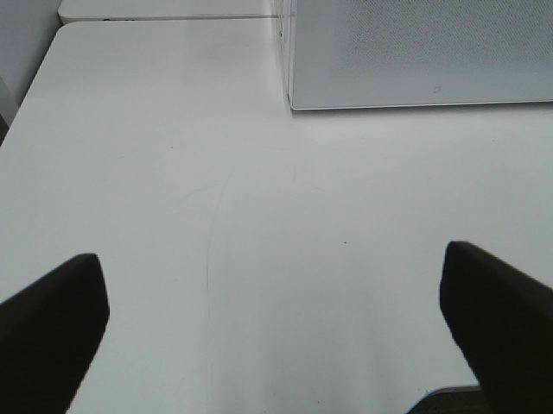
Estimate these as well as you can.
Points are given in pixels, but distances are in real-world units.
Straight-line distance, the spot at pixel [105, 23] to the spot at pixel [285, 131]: 37.6 cm.
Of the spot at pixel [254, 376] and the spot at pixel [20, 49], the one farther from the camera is the spot at pixel [20, 49].
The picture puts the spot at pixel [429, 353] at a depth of 35.2 cm.
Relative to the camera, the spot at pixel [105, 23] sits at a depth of 68.3 cm.
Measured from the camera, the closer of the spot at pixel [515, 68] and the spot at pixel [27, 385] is the spot at pixel [27, 385].
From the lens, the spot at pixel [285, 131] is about 52.2 cm away.
